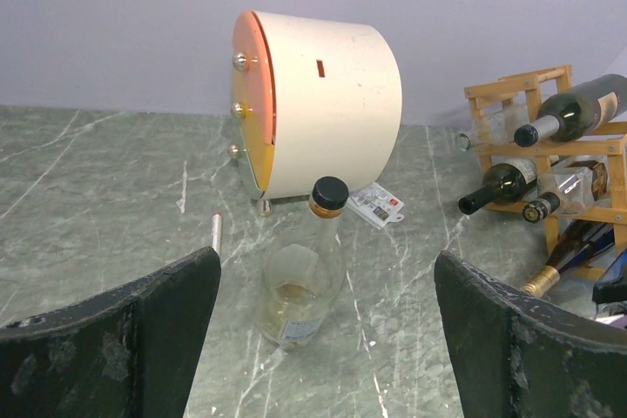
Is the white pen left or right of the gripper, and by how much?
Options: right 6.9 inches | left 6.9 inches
left 6.9 inches
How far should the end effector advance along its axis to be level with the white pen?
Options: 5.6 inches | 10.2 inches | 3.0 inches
10.2 inches
